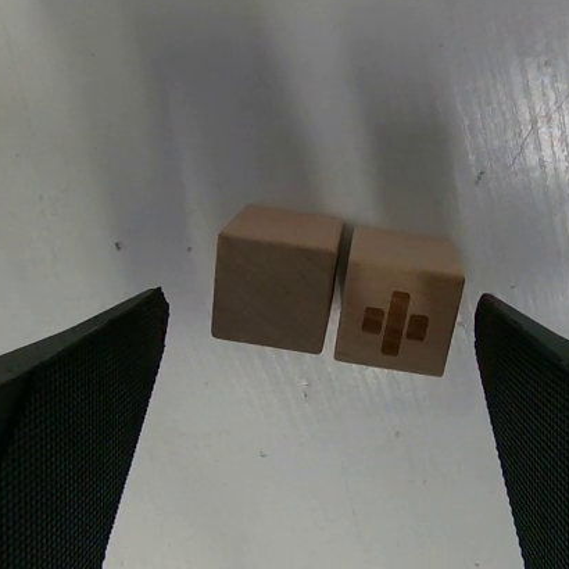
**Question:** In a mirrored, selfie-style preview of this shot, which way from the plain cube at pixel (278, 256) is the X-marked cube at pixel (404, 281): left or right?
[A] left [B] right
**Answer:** [A] left

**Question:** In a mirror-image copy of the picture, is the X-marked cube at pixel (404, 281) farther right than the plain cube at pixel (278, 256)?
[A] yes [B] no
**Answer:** [B] no

